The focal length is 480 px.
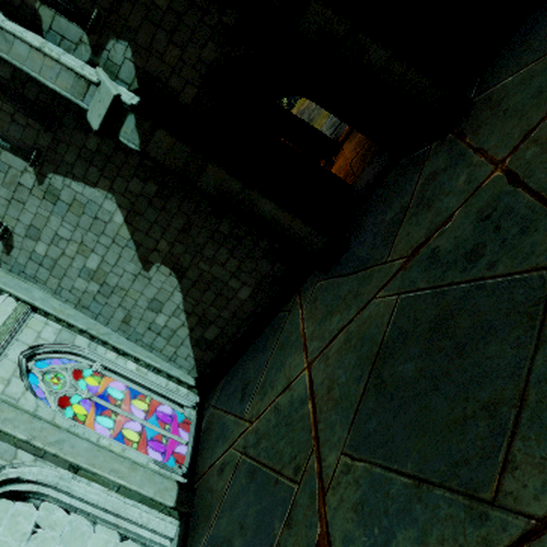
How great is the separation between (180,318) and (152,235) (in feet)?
7.26

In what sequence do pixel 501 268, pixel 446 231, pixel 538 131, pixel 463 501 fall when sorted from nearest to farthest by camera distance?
pixel 463 501 → pixel 501 268 → pixel 538 131 → pixel 446 231

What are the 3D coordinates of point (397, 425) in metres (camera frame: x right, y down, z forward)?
(1.40, 1.76, 5.96)

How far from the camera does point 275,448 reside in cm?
811

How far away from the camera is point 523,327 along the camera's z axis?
513cm

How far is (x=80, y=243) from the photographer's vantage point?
10.6 meters

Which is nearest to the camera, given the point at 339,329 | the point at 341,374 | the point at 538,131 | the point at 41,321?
the point at 538,131

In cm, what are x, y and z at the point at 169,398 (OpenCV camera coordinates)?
(-260, 305, 1182)

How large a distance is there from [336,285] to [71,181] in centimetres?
594

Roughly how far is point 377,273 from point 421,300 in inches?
55.6

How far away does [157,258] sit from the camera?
35.0 feet

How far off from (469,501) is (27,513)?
24.0ft

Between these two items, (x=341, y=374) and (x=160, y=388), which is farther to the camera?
(x=160, y=388)

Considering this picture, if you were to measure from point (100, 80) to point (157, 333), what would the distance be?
19.7 feet

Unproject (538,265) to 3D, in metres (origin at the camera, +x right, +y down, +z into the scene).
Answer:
(2.71, -0.10, 5.35)

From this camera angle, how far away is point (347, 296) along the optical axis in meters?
8.57

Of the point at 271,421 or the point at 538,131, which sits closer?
the point at 538,131

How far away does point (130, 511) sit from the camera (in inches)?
361

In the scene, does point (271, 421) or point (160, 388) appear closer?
point (271, 421)

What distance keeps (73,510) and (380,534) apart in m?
6.08

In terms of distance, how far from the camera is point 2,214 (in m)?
10.2

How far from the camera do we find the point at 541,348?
484 cm

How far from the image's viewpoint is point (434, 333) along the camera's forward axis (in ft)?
20.3
